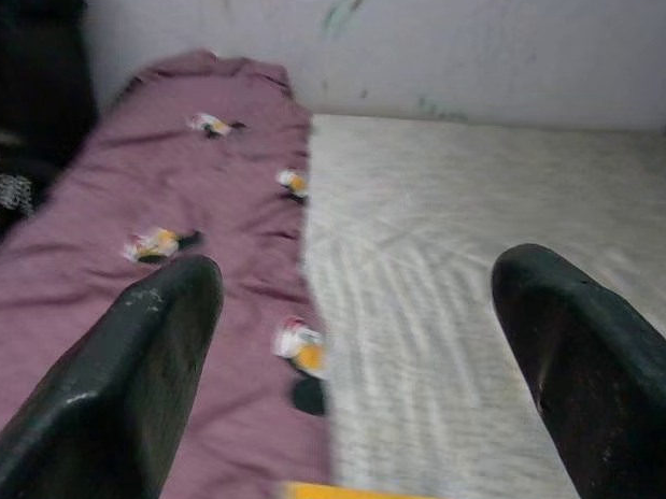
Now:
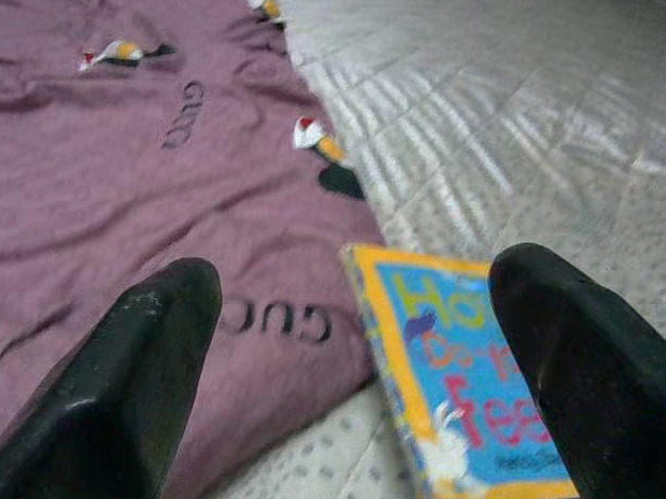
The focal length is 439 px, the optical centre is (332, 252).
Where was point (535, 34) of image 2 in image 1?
[550, 199]
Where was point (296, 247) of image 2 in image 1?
[240, 485]
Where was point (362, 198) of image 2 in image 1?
[323, 414]
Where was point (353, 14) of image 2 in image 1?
[375, 179]
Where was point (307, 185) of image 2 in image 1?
[276, 400]
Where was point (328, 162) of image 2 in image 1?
[301, 375]
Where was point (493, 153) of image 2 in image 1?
[470, 353]
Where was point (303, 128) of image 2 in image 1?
[289, 331]
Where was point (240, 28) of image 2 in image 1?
[265, 207]
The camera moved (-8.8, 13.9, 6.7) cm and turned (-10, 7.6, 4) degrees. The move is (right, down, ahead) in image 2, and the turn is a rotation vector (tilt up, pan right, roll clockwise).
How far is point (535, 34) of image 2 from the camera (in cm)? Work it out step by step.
In image 1: (550, 199)
Lens distortion: small
Without the rotation = (550, 199) rotated by (10, -7.6, -4) degrees = (482, 111)
Shift in y = 111 - 34 = 77 px
Pixels from centre = 111 - 252 = -141 px
Depth = (focal length * move down - pixels from centre * move ahead) / shift = (439 * 13.9 - (-141) * 6.7) / 77 = (6102.1 - (-944.7)) / 77 = 7046.8 / 77 = 91.5 cm
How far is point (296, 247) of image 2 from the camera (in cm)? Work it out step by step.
In image 1: (240, 485)
Lens distortion: small
Without the rotation = (240, 485) rotated by (10, -7.6, -4) degrees = (200, 408)
Shift in y = 408 - 247 = 161 px
Pixels from centre = 408 - 252 = 156 px
Depth = (focal length * move down - pixels from centre * move ahead) / shift = (439 * 13.9 - 156 * 6.7) / 161 = (6102.1 - 1045.2) / 161 = 5056.9 / 161 = 31.4 cm
